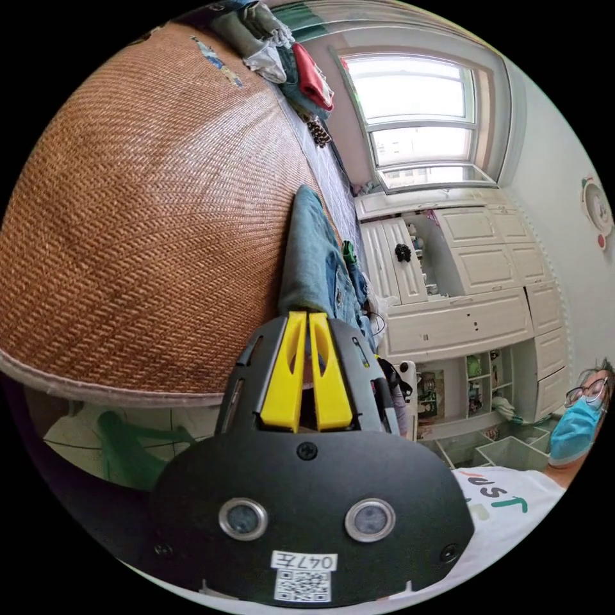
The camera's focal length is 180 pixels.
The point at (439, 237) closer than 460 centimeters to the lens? Yep.
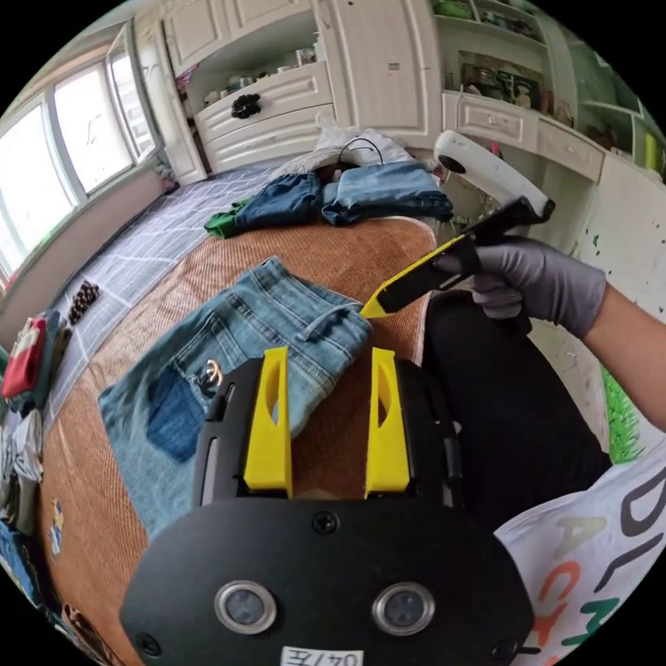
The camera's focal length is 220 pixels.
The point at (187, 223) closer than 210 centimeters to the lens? Yep.
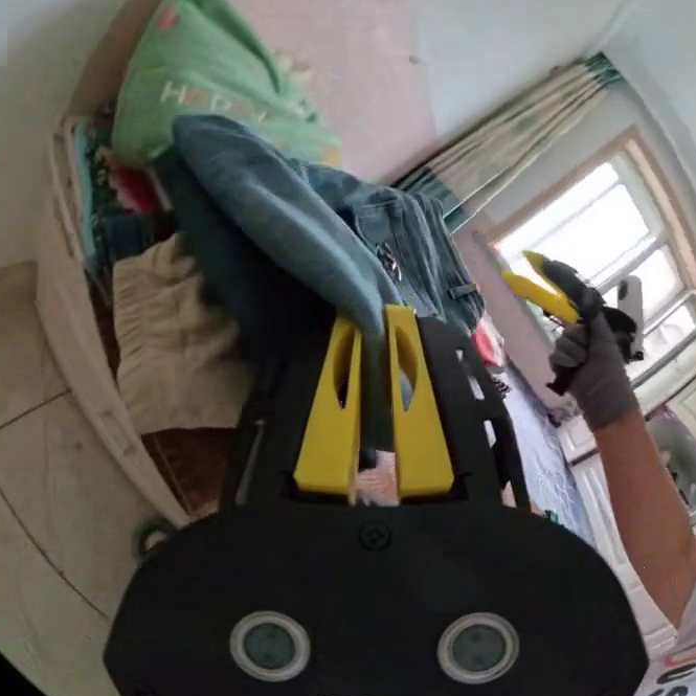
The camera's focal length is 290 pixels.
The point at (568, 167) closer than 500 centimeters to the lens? Yep.
